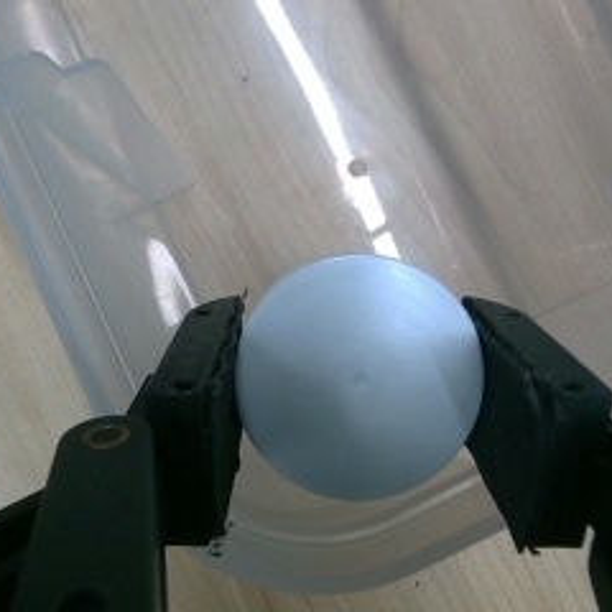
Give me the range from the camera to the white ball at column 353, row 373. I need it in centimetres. 8.5cm.
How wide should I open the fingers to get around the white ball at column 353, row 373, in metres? 0.039m.
